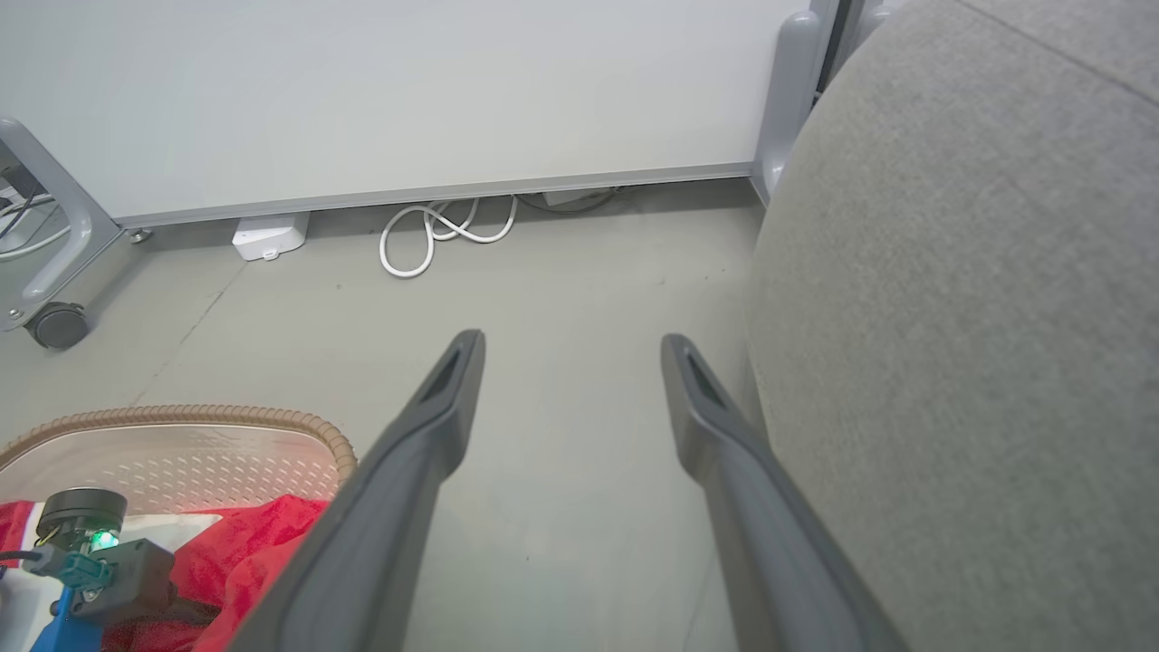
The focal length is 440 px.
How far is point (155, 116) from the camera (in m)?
0.507
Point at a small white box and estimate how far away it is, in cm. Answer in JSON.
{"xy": [266, 239], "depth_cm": 63.3}
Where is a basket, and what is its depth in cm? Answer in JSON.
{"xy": [181, 416], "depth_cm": 28.1}
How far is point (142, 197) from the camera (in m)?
0.595
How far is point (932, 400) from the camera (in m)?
0.127
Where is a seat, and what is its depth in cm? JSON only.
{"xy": [977, 317], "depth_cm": 11.6}
